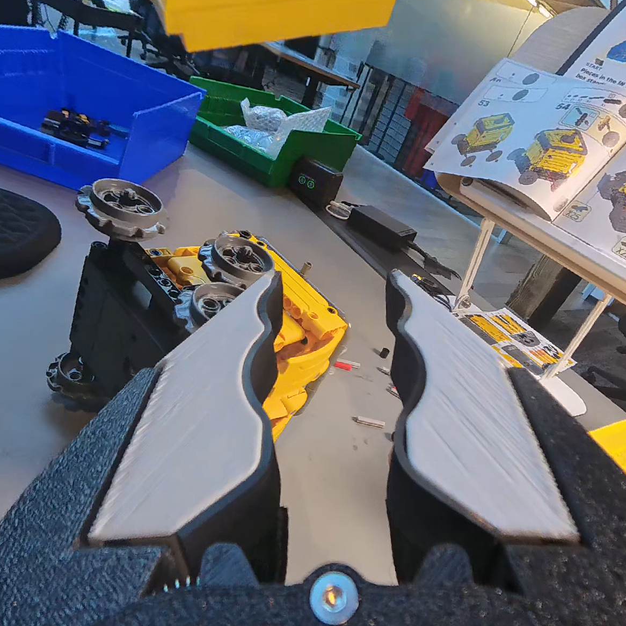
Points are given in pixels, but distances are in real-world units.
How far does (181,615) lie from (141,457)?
0.03 metres

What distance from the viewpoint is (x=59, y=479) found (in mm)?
72

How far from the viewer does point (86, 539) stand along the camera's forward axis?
0.06 meters

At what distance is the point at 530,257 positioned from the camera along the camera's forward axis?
4068 millimetres

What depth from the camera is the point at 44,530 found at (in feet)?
0.21

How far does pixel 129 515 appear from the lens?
66 millimetres

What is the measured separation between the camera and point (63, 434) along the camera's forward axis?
9.79 inches

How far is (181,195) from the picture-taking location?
0.57m

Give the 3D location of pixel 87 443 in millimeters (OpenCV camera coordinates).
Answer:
(-39, 23, 78)

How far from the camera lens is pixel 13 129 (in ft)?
1.43

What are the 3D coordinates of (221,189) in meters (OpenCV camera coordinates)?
(-0.131, -0.181, 0.648)

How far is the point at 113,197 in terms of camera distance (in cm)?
20.8

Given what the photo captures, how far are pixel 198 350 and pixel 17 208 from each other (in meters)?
0.37

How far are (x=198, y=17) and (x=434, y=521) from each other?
1.827 feet

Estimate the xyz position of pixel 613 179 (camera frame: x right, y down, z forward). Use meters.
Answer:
(0.270, -0.119, 0.372)
